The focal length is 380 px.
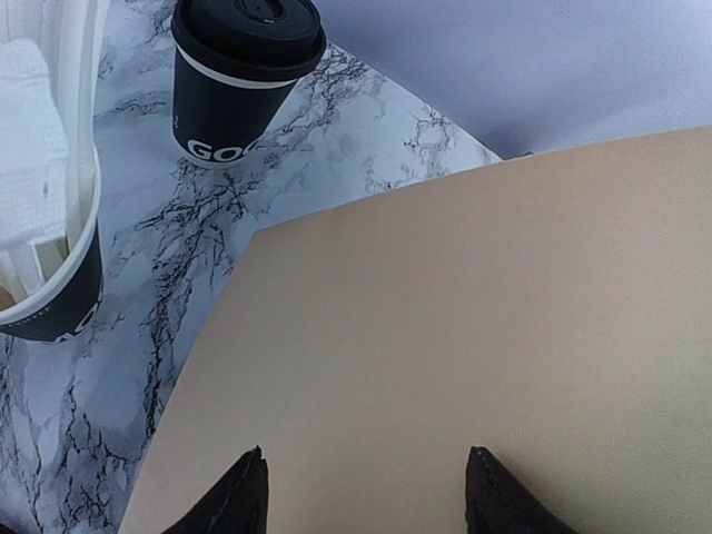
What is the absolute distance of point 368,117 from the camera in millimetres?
350

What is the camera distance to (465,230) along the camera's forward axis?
13.7 centimetres

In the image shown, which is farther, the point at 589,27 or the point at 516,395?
the point at 589,27

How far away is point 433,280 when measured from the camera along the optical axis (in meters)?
0.131

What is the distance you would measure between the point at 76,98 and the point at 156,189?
155 mm

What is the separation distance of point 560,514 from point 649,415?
29mm

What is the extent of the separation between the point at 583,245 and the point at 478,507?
0.080 m

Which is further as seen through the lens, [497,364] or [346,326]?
[346,326]

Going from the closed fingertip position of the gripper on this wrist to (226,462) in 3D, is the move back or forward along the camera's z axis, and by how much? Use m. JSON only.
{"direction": "forward", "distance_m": 0.035}

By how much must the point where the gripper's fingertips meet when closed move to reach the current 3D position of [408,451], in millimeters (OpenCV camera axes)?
(12, -5, 2)

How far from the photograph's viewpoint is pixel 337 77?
351 mm

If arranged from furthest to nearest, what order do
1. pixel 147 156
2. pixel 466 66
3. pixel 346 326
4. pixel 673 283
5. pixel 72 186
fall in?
pixel 466 66, pixel 147 156, pixel 346 326, pixel 72 186, pixel 673 283

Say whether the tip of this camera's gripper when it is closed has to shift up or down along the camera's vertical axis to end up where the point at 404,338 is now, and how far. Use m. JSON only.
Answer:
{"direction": "up", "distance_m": 0.032}

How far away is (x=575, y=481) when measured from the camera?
65 millimetres

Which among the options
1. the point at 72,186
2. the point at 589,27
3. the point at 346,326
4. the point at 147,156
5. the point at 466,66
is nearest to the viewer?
the point at 72,186

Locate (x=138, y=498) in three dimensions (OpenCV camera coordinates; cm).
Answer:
(-11.8, 11.8, 14.9)

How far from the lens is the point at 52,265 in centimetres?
9.2

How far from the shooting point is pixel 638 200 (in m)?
0.096

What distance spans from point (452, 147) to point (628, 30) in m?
0.281

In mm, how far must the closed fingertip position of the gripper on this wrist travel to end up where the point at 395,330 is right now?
49

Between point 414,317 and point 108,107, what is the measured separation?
0.881 ft

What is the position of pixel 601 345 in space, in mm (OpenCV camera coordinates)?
(60, 18, 81)

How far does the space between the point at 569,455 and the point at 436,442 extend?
36 mm

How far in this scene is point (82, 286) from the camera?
0.410 ft

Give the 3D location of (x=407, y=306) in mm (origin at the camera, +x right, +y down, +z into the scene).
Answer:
(16, 11, 130)

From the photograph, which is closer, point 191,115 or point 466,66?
point 191,115

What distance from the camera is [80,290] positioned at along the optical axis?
12.4 centimetres
